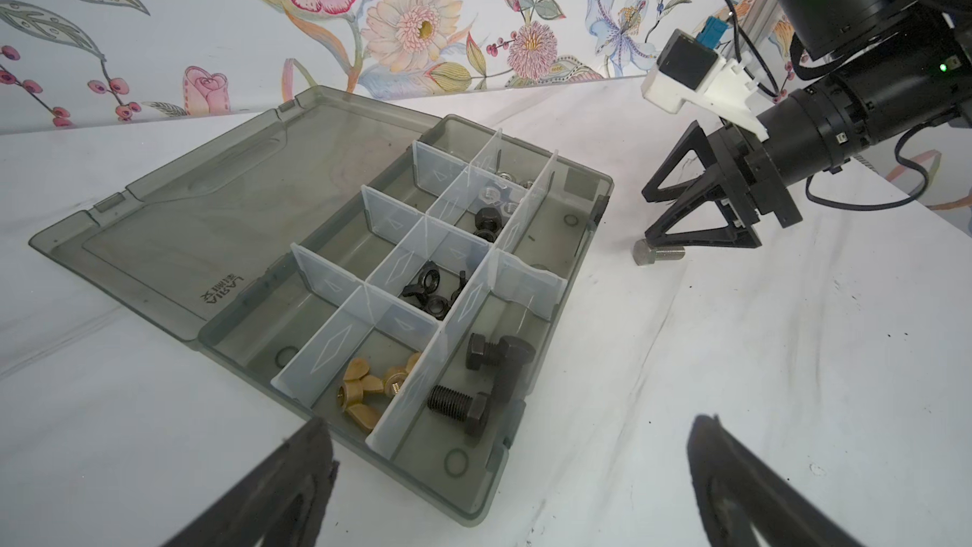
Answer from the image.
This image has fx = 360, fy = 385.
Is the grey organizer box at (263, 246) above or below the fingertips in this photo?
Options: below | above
above
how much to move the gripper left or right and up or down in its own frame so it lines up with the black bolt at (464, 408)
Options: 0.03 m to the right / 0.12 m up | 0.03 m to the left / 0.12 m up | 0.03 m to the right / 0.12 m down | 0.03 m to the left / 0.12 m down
0.03 m to the left / 0.12 m down
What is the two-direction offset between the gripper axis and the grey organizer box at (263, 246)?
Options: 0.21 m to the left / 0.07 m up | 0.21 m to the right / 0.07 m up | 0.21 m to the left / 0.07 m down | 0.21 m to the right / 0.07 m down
0.21 m to the left / 0.07 m down
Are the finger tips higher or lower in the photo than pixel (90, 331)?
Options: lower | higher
lower
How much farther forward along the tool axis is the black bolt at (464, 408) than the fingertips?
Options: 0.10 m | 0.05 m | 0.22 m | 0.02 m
0.10 m
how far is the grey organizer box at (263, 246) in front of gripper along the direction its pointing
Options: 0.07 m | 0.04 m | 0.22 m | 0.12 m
0.22 m
